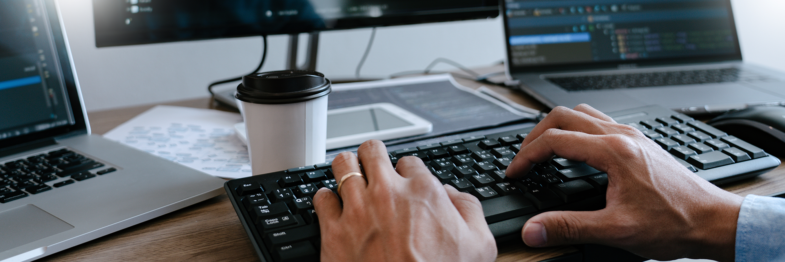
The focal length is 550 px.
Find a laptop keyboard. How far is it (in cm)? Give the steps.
Location: (647, 79)
Endpoints: (547, 79), (762, 79)
Size in pixels = 762 - 547 = 215 px
Actual size: about 31.7 cm
Distance from the camera = focal length * actual size / size in pixels = 550 * 31.7 / 215 = 81.1 cm
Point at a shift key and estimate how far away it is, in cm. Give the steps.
Location: (291, 235)
Endpoints: (264, 242), (318, 229)
Size in pixels = sqrt((318 - 264)^2 + (242 - 229)^2) = 56 px
Actual size: about 3.9 cm
Distance from the camera = focal length * actual size / size in pixels = 550 * 3.9 / 56 = 38.3 cm
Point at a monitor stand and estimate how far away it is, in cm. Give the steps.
Location: (291, 64)
Endpoints: (216, 101), (318, 43)
Size in pixels = sqrt((318 - 216)^2 + (101 - 43)^2) = 117 px
Actual size: about 17.8 cm
Distance from the camera = focal length * actual size / size in pixels = 550 * 17.8 / 117 = 83.7 cm
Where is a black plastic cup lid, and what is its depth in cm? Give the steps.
Location: (282, 87)
Endpoints: (237, 89), (329, 84)
Size in pixels = sqrt((329 - 237)^2 + (89 - 84)^2) = 92 px
Actual size: about 7.7 cm
Distance from the camera = focal length * actual size / size in pixels = 550 * 7.7 / 92 = 46.0 cm
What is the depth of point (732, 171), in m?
0.506
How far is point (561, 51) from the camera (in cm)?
86.8
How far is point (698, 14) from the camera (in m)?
0.885
